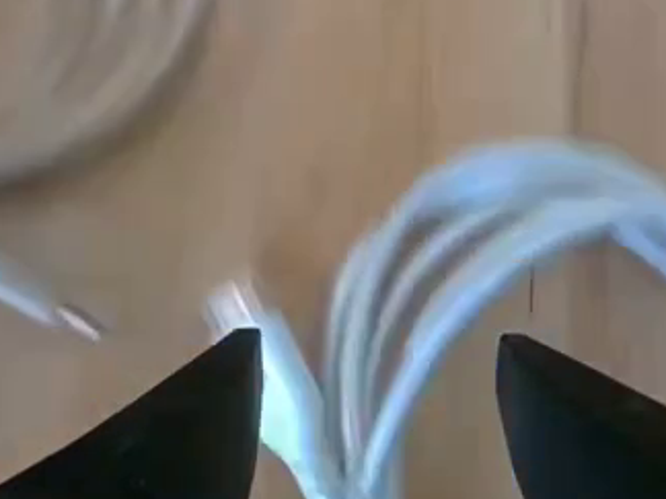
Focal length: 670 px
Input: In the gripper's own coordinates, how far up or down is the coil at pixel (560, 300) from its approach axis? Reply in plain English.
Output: It's 0.022 m down in the gripper's frame.
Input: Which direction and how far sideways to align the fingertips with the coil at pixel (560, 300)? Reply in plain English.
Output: Close to 0.055 m to the right.
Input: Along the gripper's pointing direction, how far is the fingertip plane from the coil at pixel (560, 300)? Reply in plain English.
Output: Close to 0.070 m.
